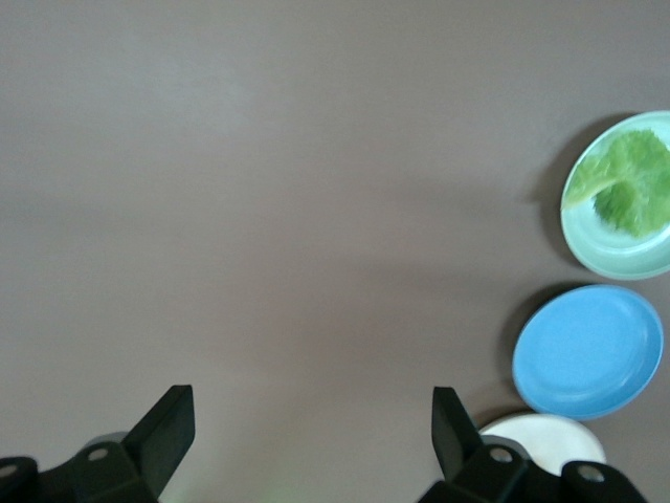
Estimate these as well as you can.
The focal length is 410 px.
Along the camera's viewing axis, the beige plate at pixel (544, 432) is 58.9 centimeters out.
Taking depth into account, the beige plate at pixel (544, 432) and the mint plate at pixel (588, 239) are 29.1 centimeters apart.
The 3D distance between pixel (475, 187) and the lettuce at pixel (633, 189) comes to 17.9 centimeters.
